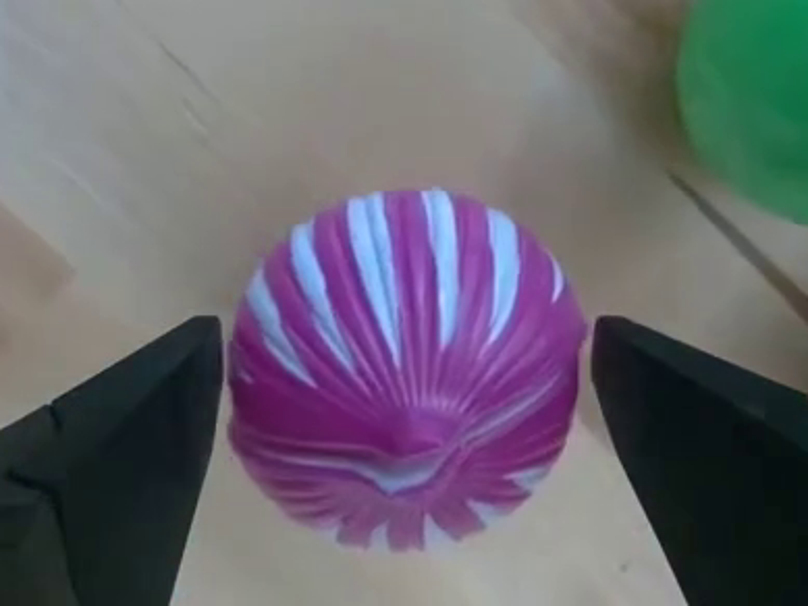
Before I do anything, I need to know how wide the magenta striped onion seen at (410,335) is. 0.051m
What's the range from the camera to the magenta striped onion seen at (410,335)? 0.089m
